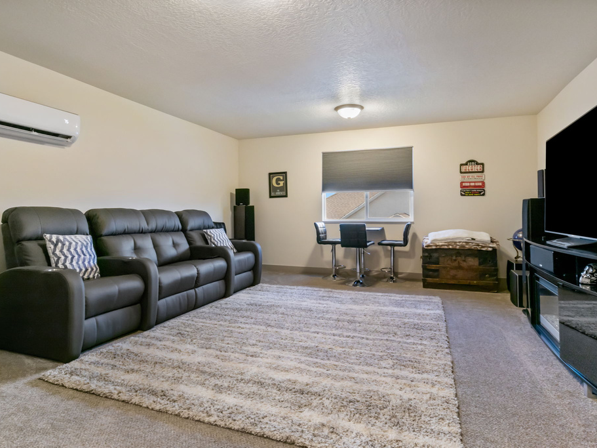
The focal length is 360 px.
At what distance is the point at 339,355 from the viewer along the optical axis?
2460 mm

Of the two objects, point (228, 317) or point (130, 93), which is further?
point (130, 93)

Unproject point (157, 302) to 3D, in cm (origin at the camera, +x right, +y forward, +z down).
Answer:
(-121, 306, 68)

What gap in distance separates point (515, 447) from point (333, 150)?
4986 mm

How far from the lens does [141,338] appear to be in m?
2.75

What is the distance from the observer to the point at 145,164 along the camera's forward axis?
4.49 meters

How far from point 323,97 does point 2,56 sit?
3036 mm

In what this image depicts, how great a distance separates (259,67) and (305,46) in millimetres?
595

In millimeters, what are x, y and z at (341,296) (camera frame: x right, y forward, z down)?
(507, 4256, 859)

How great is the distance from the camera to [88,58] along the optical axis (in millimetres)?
3094

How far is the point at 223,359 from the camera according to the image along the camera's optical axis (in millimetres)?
2358

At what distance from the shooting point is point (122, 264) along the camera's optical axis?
3014 mm

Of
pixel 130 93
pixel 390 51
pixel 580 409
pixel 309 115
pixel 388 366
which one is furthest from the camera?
pixel 309 115

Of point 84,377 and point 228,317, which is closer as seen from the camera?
point 84,377

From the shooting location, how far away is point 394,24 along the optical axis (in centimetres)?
258

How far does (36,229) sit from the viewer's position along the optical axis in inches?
111

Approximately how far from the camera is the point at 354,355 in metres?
2.46

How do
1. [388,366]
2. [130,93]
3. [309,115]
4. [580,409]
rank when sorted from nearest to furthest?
[580,409], [388,366], [130,93], [309,115]

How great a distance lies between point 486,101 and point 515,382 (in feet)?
11.5

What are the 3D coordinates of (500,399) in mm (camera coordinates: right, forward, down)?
(1058, 1875, 918)

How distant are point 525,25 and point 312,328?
9.23ft

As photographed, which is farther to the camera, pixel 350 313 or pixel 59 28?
pixel 350 313

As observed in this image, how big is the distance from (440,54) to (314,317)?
258 centimetres
